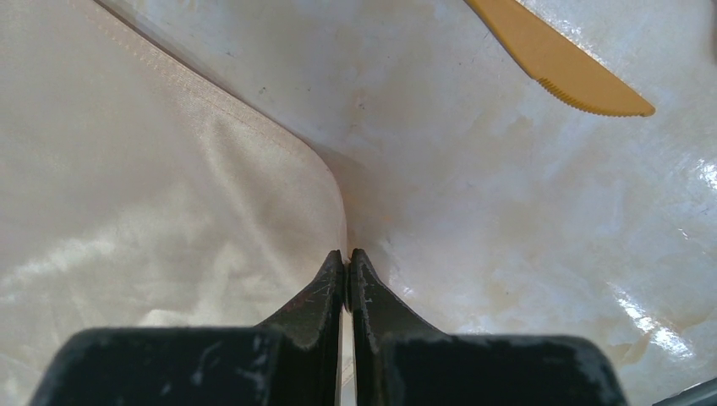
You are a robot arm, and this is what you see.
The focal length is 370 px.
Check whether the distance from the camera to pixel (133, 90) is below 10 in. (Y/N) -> Y
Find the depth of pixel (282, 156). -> 144 mm
